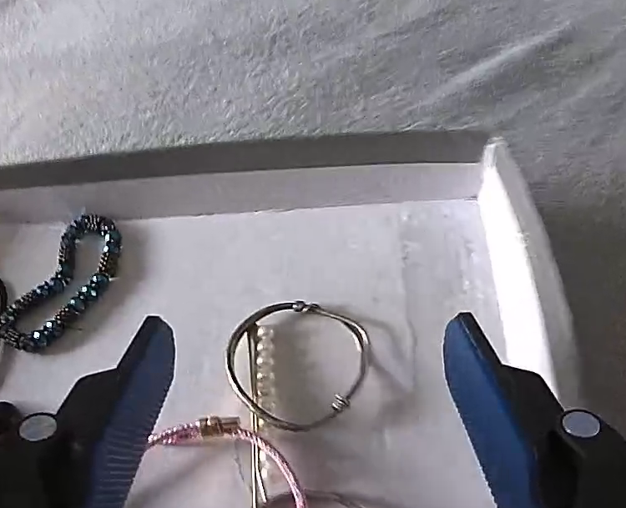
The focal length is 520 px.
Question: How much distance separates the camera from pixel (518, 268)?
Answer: about 155 mm

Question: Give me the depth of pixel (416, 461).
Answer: about 145 mm

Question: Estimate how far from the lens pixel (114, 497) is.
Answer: about 78 mm

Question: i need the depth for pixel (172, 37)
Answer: about 317 mm

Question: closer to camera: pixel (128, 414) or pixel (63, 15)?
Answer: pixel (128, 414)

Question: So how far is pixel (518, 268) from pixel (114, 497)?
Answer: about 131 mm

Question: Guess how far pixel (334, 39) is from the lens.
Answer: about 289 mm

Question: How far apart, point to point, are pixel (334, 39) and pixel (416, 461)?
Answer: about 240 mm

